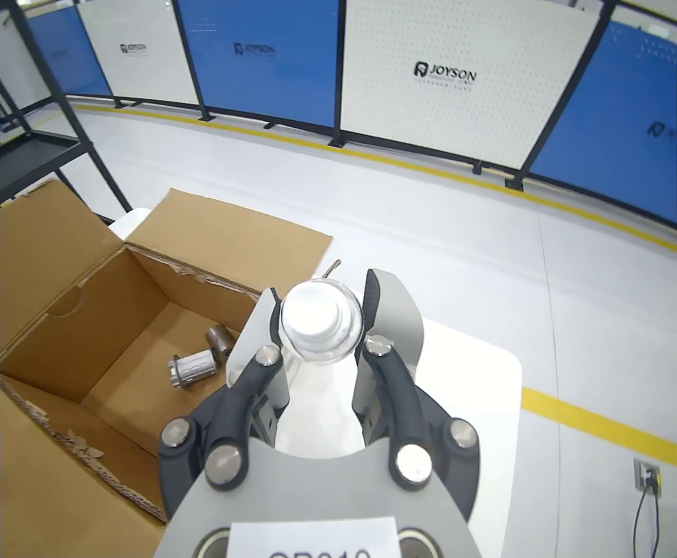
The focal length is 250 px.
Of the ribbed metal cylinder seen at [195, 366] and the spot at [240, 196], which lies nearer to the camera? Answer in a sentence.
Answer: Comparing the ribbed metal cylinder seen at [195, 366] and the spot at [240, 196], the smaller distance from the camera belongs to the ribbed metal cylinder seen at [195, 366].
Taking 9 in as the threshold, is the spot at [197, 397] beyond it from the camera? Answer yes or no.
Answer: Yes.
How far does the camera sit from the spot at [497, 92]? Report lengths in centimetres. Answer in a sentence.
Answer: Looking through the camera, the spot at [497, 92] is about 157.5 cm away.
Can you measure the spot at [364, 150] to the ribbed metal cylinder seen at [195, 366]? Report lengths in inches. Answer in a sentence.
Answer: As the crow flies, the spot at [364, 150] to the ribbed metal cylinder seen at [195, 366] is 86.8 in.
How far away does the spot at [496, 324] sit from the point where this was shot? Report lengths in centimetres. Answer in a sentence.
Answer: Along the camera's viewing axis, the spot at [496, 324] is 116.4 cm out.
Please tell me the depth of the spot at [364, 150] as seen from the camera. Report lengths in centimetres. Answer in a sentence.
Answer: Measured from the camera, the spot at [364, 150] is 214.5 cm away.
